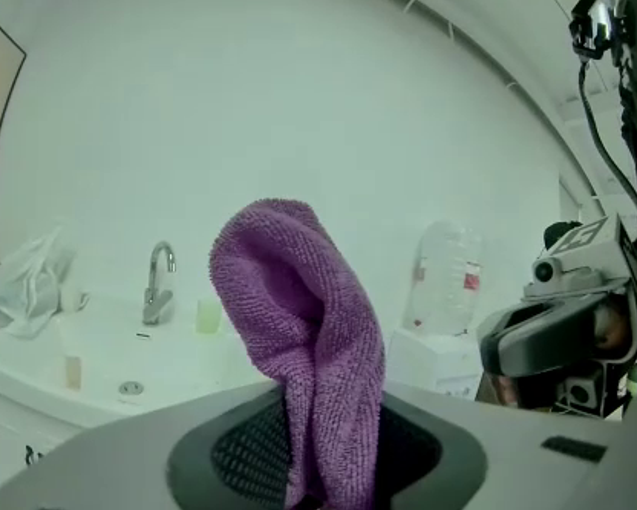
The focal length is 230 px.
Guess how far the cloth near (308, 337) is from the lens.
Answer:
About 9.5 centimeters
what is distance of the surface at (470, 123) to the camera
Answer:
About 116.8 centimeters
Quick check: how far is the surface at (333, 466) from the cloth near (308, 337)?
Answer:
About 5.6 centimeters
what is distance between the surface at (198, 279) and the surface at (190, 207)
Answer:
About 24.9 centimeters
